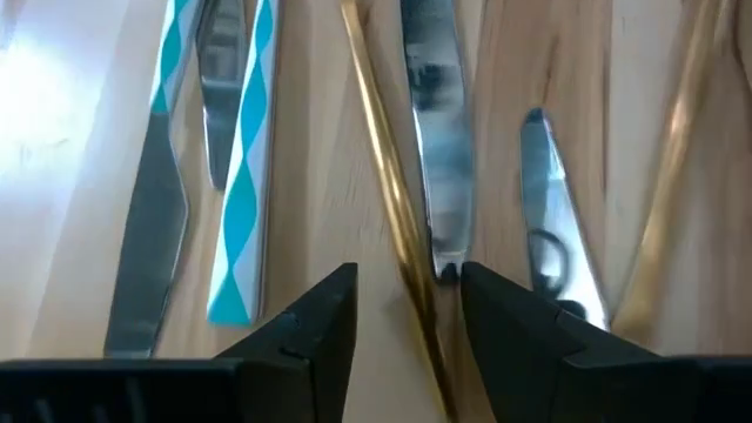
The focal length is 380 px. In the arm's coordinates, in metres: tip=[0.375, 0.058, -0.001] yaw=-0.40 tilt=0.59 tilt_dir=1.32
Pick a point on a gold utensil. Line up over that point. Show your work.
Gold utensil: pixel (411, 246)
Spot straight below the gripper: (414, 282)
Offset right in the picture ~ 0.000 m
Offset up in the picture ~ 0.011 m
Picture right, in the arm's axes = (cos(yaw), sin(yaw)) = (cos(-0.40), sin(-0.40)) = (0.921, -0.389)
Picture up, in the arm's axes = (-sin(yaw), cos(yaw)) = (0.389, 0.921)
Move = offset right * picture right + offset up * picture up = 0.000 * (0.921, -0.389) + 0.011 * (0.389, 0.921) = (0.004, 0.010) m
New position = tip + move = (0.375, 0.058) + (0.004, 0.010) = (0.379, 0.068) m
Distance to move = sqrt(0.004**2 + 0.010**2) = 0.011 m
Lined up before moving (within 0.02 m)? 0.011 < 0.02, so yes
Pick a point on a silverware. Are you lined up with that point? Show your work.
Silverware: pixel (223, 28)
Spot straight below the gripper: (414, 282)
Offset right in the picture ~ -0.065 m
Offset up in the picture ~ 0.090 m
Picture right, in the arm's axes = (cos(yaw), sin(yaw)) = (cos(-0.40), sin(-0.40)) = (0.921, -0.389)
Picture up, in the arm's axes = (-sin(yaw), cos(yaw)) = (0.389, 0.921)
Move = offset right * picture right + offset up * picture up = -0.065 * (0.921, -0.389) + 0.090 * (0.389, 0.921) = (-0.025, 0.108) m
New position = tip + move = (0.375, 0.058) + (-0.025, 0.108) = (0.350, 0.166) m
Distance to move = sqrt((-0.025)**2 + 0.108**2) = 0.111 m
Lined up (within 0.02 m)? 0.111 >= 0.02, so no
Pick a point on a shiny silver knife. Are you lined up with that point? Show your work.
Shiny silver knife: pixel (429, 31)
Spot straight below the gripper: (414, 282)
Offset right in the picture ~ 0.008 m
Offset up in the picture ~ 0.085 m
Picture right, in the arm's axes = (cos(yaw), sin(yaw)) = (cos(-0.40), sin(-0.40)) = (0.921, -0.389)
Picture up, in the arm's axes = (-sin(yaw), cos(yaw)) = (0.389, 0.921)
Move = offset right * picture right + offset up * picture up = 0.008 * (0.921, -0.389) + 0.085 * (0.389, 0.921) = (0.040, 0.075) m
New position = tip + move = (0.375, 0.058) + (0.040, 0.075) = (0.415, 0.133) m
Distance to move = sqrt(0.040**2 + 0.075**2) = 0.085 m
Lined up (within 0.02 m)? 0.085 >= 0.02, so no
